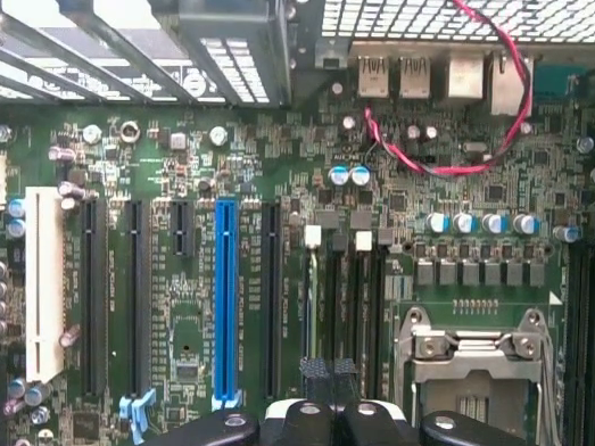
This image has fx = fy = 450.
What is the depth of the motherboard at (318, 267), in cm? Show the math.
Real size ~ 26.9 cm
Edges: (7, 283), (571, 255)
Apparent size = sqrt((571 - 7)**2 + (283 - 255)**2) = 565 px
Depth = focal length * real size / apparent size = 450 * 26.9 / 565 = 21.4 cm
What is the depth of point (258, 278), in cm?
21.2
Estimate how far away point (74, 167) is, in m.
0.209
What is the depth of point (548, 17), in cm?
14.9
